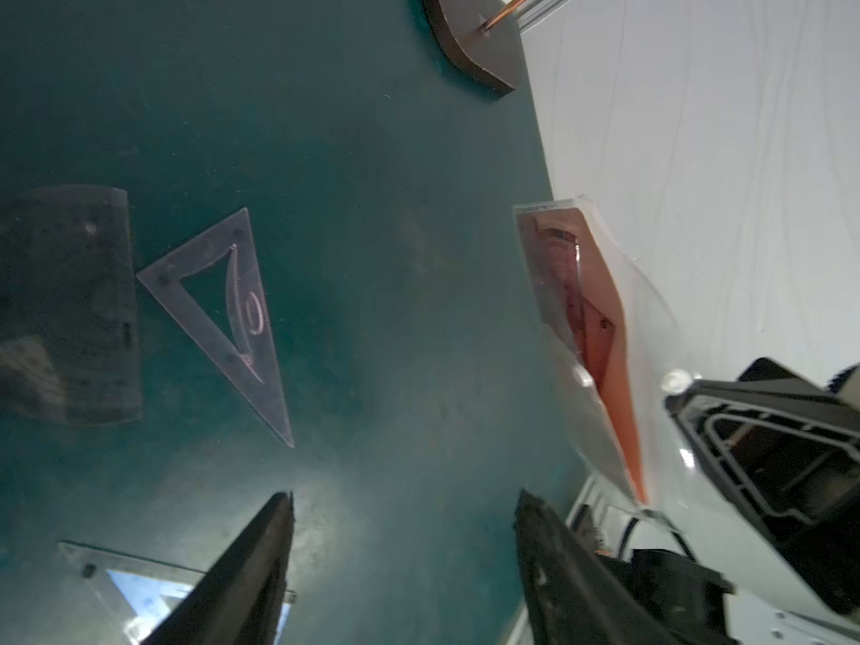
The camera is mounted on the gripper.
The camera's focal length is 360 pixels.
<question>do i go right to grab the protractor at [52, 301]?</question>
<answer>No.</answer>
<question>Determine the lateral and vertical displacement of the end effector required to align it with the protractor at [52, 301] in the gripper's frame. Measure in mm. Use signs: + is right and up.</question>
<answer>-140, 28</answer>
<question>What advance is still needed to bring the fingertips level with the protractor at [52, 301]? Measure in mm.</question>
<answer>67</answer>
